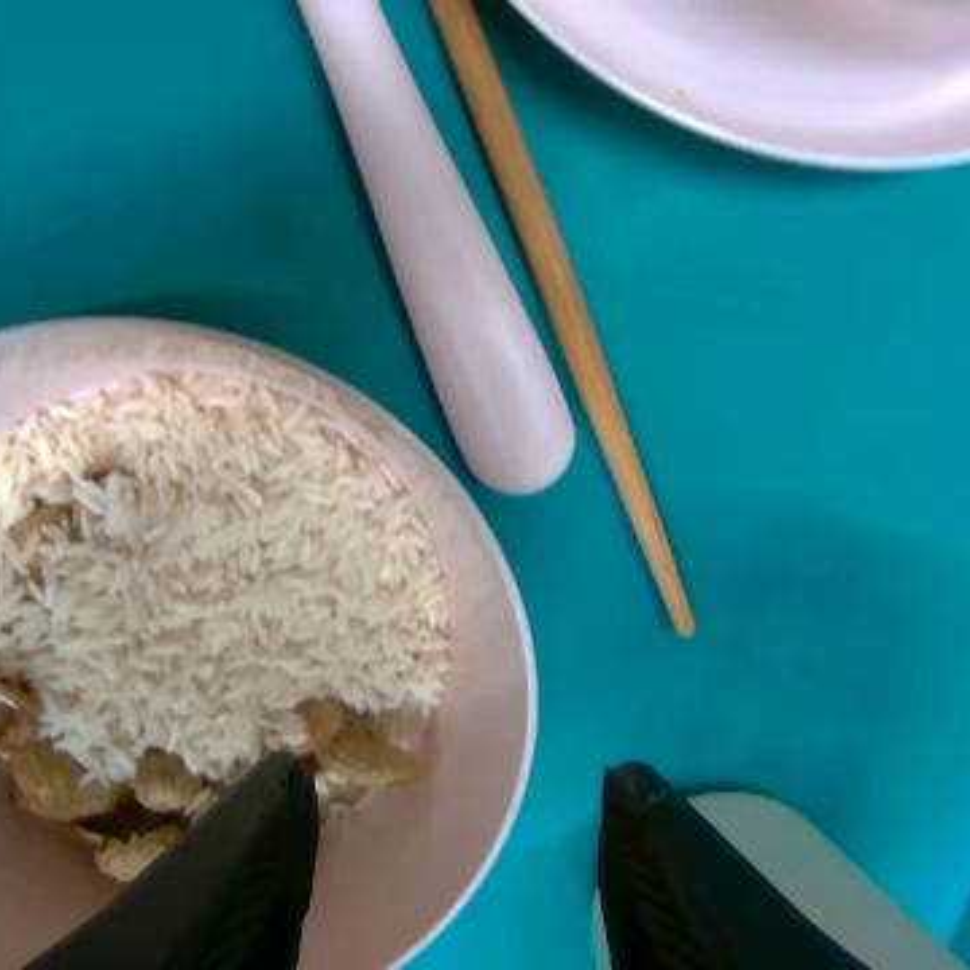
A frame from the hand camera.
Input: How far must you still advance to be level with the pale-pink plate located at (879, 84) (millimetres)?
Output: Approx. 101 millimetres
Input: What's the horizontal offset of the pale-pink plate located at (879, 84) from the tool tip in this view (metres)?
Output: 0.08 metres right
